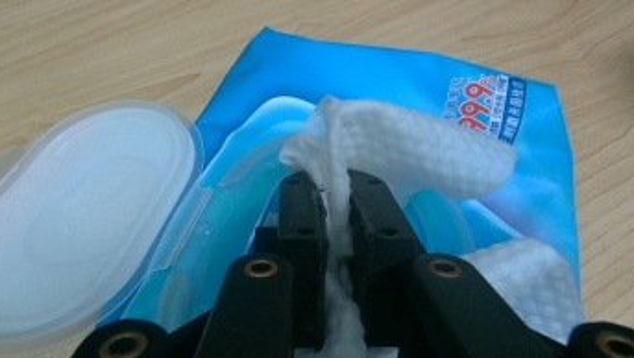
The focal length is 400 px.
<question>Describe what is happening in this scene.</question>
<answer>A black gripper is holding a white, textured wipe above an open blue pack. The pack's translucent lid is flipped open to the left, and everything rests on a light wood-grain surface.</answer>
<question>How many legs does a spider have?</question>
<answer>A spider has eight legs.</answer>
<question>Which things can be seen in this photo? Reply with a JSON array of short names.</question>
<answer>["pack of wipes", "open plastic lid", "white wipe", "gripper jaws", "wooden surface"]</answer>
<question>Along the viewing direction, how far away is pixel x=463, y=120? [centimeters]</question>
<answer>13.3 cm</answer>
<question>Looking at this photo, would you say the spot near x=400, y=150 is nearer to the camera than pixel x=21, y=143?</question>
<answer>yes</answer>
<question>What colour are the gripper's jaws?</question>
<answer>Black</answer>
